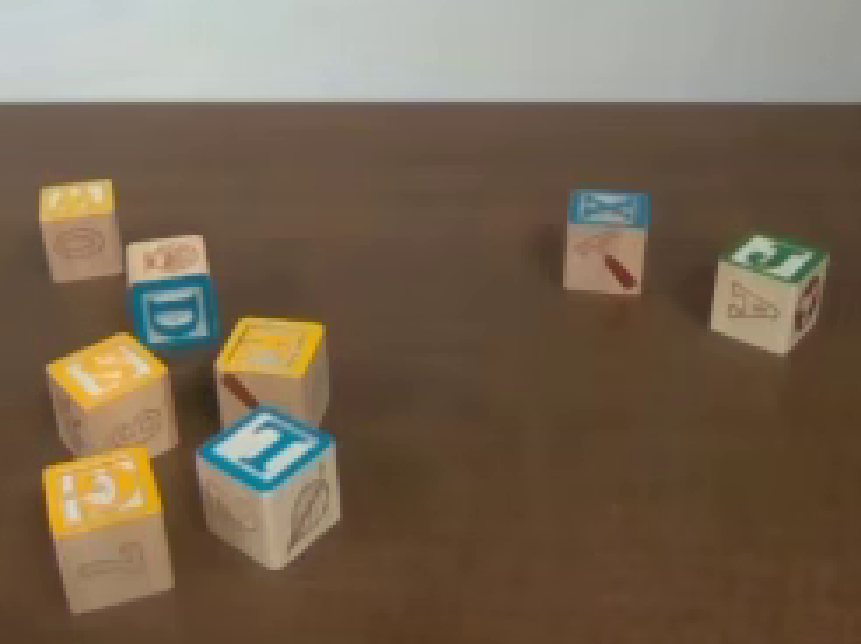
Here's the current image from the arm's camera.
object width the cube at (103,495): 3.0 cm
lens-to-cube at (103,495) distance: 31.7 cm
